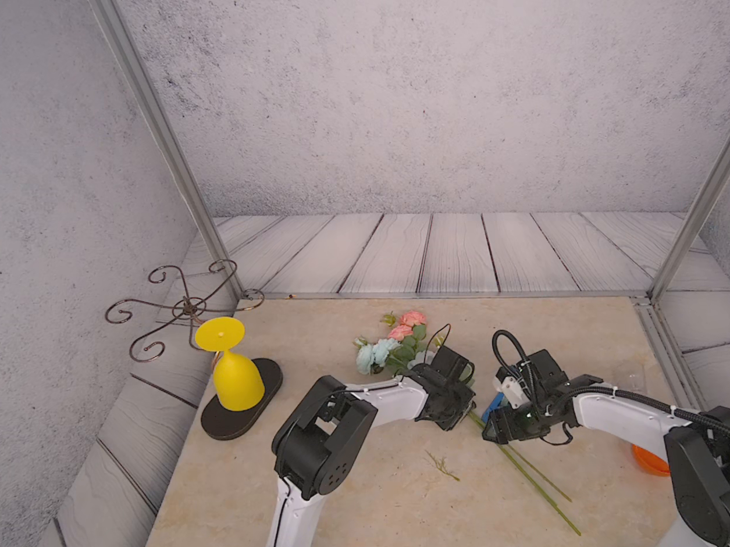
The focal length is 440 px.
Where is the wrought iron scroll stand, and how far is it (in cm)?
(186, 307), 76.7 cm
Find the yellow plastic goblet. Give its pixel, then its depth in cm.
(235, 380), 76.8 cm
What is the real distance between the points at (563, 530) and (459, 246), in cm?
70.3
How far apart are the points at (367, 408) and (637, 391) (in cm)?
70.2
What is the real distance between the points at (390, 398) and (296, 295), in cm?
73.1
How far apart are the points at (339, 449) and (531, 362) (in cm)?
38.1
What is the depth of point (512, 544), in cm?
81.9
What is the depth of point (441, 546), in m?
0.818
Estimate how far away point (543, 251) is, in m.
1.173
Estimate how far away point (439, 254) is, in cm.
117.7
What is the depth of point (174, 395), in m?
0.951
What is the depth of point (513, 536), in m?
0.826
